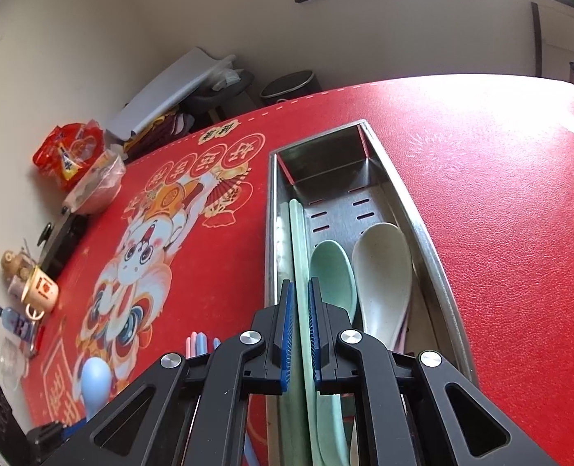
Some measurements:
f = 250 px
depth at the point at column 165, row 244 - 29 cm
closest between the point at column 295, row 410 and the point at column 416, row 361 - the point at column 416, row 361
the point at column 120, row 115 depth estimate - 81 cm
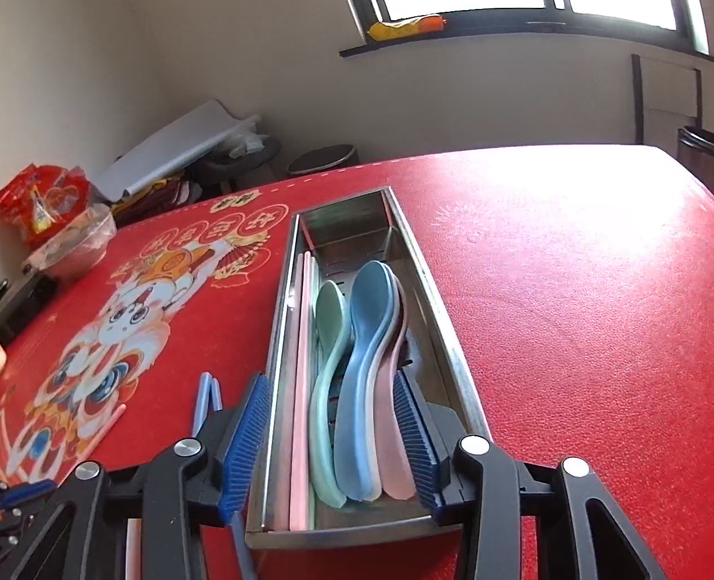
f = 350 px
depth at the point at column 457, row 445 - 8 cm
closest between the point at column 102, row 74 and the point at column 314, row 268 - the point at column 314, row 268
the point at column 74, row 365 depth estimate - 30 cm
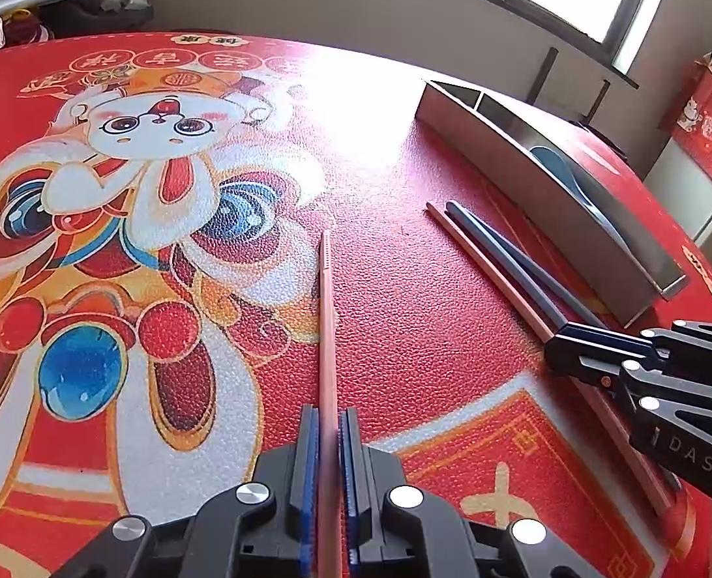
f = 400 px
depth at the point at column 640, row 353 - 15 cm
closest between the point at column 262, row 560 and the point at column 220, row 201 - the point at column 262, row 560
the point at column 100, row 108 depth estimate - 24 cm
